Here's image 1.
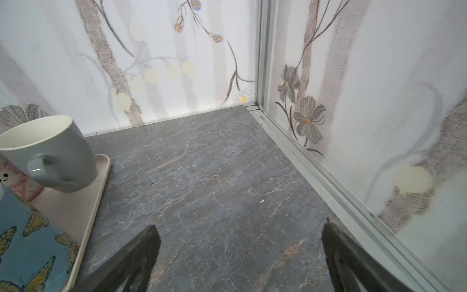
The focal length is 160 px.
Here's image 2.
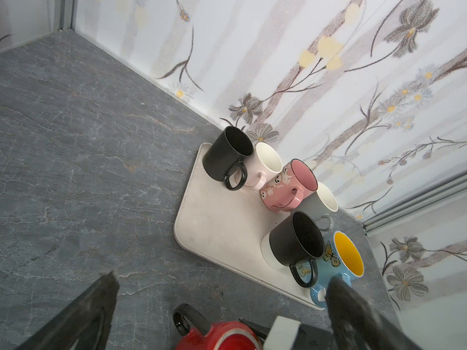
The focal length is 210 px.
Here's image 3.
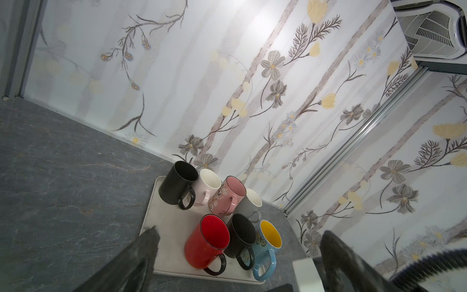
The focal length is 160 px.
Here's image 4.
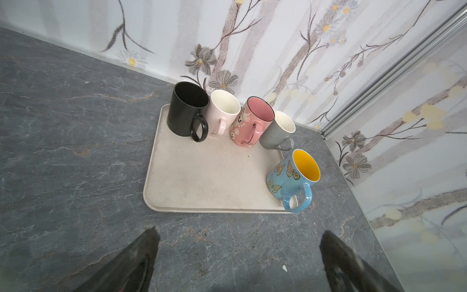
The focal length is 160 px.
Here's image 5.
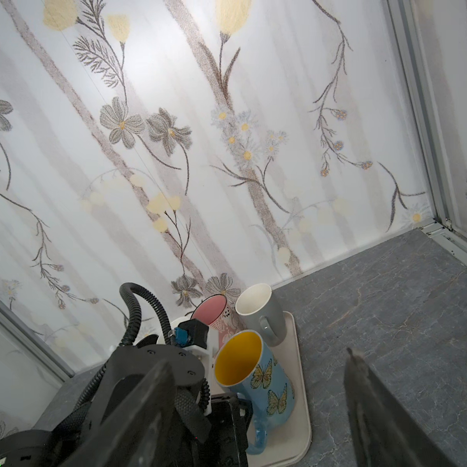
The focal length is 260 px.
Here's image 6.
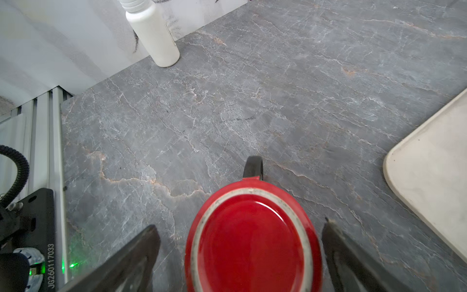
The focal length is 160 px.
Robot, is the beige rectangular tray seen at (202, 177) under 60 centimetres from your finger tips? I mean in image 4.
Yes.
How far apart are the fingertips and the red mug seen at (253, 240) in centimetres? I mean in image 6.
1.1 centimetres.
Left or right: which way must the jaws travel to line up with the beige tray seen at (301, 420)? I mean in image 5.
Right.
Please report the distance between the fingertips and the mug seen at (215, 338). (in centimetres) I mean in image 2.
16.9 centimetres.
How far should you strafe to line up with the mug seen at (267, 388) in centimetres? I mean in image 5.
Right: 1.7 centimetres.
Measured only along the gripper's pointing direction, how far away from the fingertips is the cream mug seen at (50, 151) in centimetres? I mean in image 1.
13.2 centimetres.
